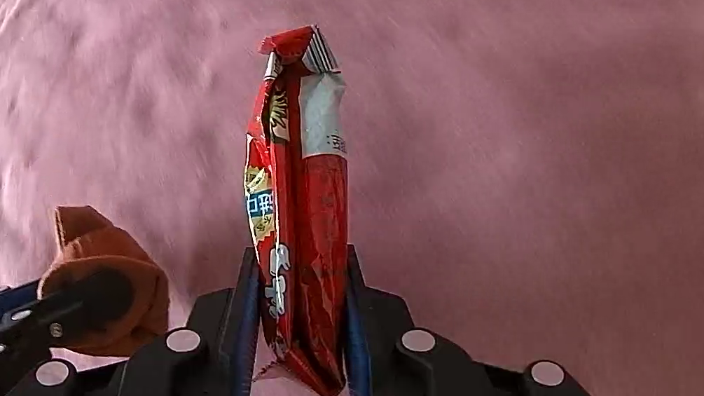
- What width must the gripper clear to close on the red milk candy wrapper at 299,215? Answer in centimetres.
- About 2.6 centimetres, judging by the image.
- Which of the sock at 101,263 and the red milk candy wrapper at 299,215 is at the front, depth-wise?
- I'd say the red milk candy wrapper.
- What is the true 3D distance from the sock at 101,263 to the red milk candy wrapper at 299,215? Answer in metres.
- roughly 0.085 metres
